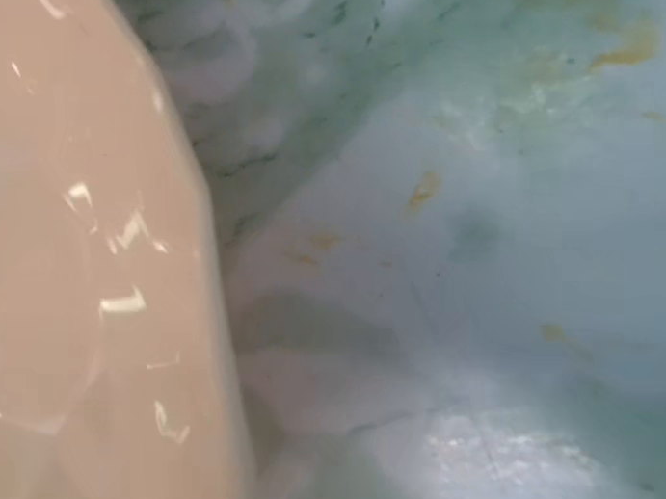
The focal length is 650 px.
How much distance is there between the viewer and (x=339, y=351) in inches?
5.30

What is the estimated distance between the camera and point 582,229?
11.0 cm

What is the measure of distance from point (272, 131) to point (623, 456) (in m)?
0.082

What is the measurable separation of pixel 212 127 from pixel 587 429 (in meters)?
0.088

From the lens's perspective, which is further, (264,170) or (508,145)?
(264,170)

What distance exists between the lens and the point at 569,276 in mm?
112

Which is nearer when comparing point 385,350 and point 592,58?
point 592,58

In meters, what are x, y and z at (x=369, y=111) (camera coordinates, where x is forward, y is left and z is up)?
(0.120, -0.007, 0.024)

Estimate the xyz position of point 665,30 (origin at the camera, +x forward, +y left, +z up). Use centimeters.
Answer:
(9.8, -4.8, 3.1)

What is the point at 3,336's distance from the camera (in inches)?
6.44

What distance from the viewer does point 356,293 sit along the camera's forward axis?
0.130 meters

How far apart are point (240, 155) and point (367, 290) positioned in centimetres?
3.7

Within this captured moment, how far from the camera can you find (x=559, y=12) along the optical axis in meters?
0.103

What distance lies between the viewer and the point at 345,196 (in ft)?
0.412

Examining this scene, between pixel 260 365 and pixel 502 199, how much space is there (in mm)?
63

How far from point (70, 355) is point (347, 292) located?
0.230ft

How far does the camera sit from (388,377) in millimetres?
132

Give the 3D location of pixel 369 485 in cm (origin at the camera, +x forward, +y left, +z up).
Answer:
(14.0, -0.7, -4.6)

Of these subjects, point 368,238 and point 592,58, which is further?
point 368,238

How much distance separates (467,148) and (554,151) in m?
0.014

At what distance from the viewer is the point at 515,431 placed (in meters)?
0.123
